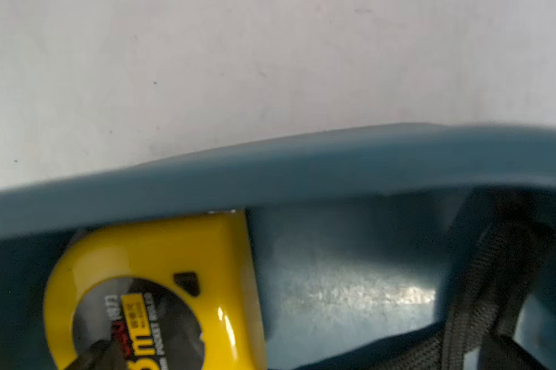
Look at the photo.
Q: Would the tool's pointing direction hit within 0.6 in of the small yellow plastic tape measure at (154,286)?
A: nope
